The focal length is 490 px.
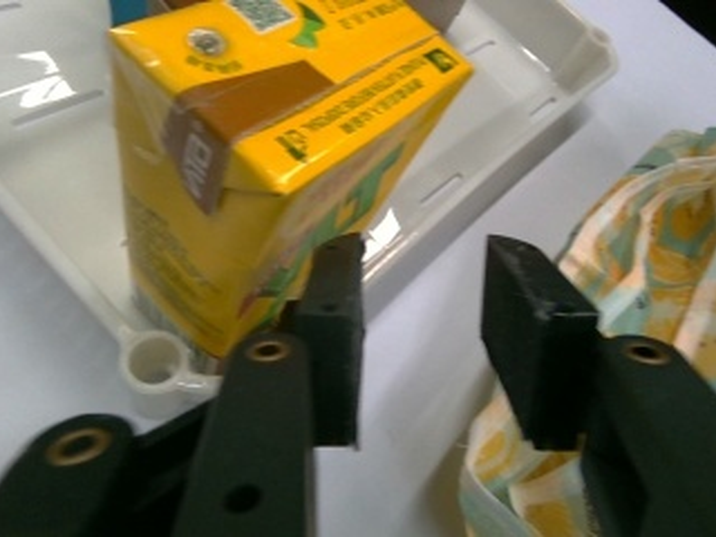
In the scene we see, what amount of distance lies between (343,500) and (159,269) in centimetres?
9.7

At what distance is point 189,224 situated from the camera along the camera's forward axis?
3.97 inches

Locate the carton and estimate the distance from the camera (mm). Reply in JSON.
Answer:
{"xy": [271, 135], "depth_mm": 81}

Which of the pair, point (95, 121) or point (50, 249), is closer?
point (50, 249)

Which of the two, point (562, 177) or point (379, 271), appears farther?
point (562, 177)

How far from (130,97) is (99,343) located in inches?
4.02

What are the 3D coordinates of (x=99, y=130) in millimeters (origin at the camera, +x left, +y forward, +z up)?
(100, 192, 54)

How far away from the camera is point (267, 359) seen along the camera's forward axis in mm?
72

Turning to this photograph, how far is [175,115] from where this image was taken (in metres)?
0.081

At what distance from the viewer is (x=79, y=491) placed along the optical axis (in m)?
0.052

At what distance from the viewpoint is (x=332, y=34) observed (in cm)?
9.7

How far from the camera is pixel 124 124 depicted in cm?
9.3

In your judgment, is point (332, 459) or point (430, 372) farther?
point (430, 372)

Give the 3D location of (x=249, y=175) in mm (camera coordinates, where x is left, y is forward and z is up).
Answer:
(18, 80, 15)

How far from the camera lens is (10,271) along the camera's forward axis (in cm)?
16.2

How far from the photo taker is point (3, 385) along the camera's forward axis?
147 mm

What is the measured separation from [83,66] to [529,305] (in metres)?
0.209

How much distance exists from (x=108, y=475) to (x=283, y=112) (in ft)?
0.196
